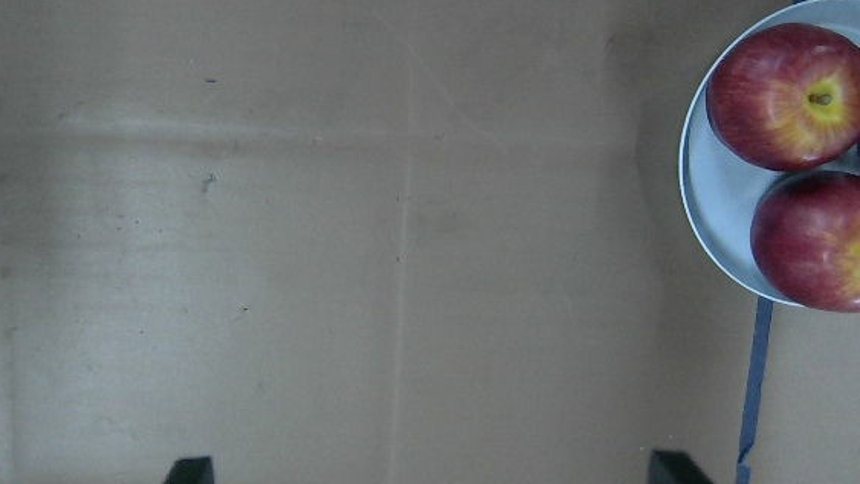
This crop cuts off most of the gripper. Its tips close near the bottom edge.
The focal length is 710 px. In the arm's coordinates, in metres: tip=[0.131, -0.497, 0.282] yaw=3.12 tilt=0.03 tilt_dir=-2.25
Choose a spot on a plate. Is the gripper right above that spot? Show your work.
Plate: pixel (723, 188)
Going straight down, the gripper lands at: (388, 274)
Gap right in the image ≈ 0.203 m
Gap up in the image ≈ 0.050 m
Image right, in the arm's axes = (cos(yaw), sin(yaw)) = (cos(3.12), sin(3.12)) = (-1.000, 0.022)
Image up, in the arm's axes = (-sin(yaw), cos(yaw)) = (-0.022, -1.000)
Move = gap right × image right + gap up × image up = 0.203 × (-1.000, 0.022) + 0.050 × (-0.022, -1.000) = (-0.204, -0.046) m
New position = tip + move = (0.131, -0.497) + (-0.204, -0.046) = (-0.073, -0.543) m
Distance to move = √((-0.204)² + (-0.046)²) = 0.209 m
Lined up (within 0.02 m)? 0.209 ≥ 0.02, so no
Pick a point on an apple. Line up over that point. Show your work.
Apple: pixel (784, 93)
Going straight down, the gripper lands at: (388, 274)
Gap right in the image ≈ 0.201 m
Gap up in the image ≈ 0.100 m
Image right, in the arm's axes = (cos(yaw), sin(yaw)) = (cos(3.12), sin(3.12)) = (-1.000, 0.022)
Image up, in the arm's axes = (-sin(yaw), cos(yaw)) = (-0.022, -1.000)
Move = gap right × image right + gap up × image up = 0.201 × (-1.000, 0.022) + 0.100 × (-0.022, -1.000) = (-0.203, -0.096) m
New position = tip + move = (0.131, -0.497) + (-0.203, -0.096) = (-0.072, -0.593) m
Distance to move = √((-0.203)² + (-0.096)²) = 0.225 m
Lined up before moving (within 0.02 m)? 0.225 ≥ 0.02, so no
